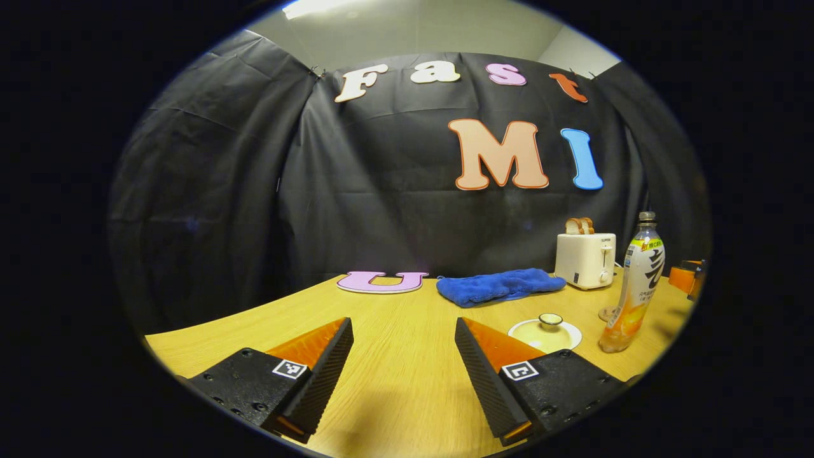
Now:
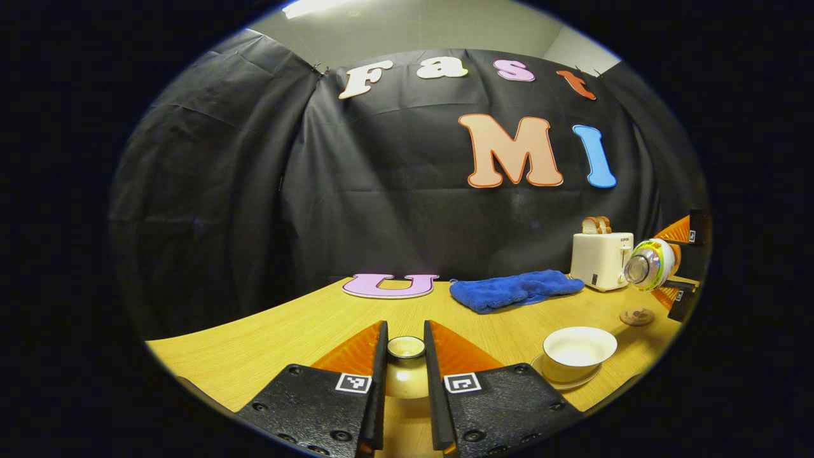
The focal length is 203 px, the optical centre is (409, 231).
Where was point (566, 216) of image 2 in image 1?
[552, 217]
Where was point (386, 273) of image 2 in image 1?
[379, 270]
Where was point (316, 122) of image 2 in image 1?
[312, 125]
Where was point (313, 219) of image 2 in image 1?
[310, 219]
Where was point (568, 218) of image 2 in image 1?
[554, 219]
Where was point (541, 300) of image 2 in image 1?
[522, 296]
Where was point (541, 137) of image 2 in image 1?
[528, 141]
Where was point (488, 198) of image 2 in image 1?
[476, 200]
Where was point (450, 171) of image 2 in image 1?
[440, 174]
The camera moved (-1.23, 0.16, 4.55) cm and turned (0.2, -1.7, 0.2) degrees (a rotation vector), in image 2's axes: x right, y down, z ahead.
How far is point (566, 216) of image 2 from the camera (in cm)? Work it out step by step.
Same point in image 1: (552, 217)
Lens distortion: too large to triangulate
Estimated depth ≈ 63.6 cm
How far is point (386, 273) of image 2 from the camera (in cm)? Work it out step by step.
Same point in image 1: (379, 270)
Lens distortion: small
Corrected for the turn = (379, 270) rotated by (-0.2, 1.7, -0.2) degrees = (385, 271)
Disparity in y = 271 - 273 = -2 px, too small to triangulate
Estimated depth ≈ 81.8 cm
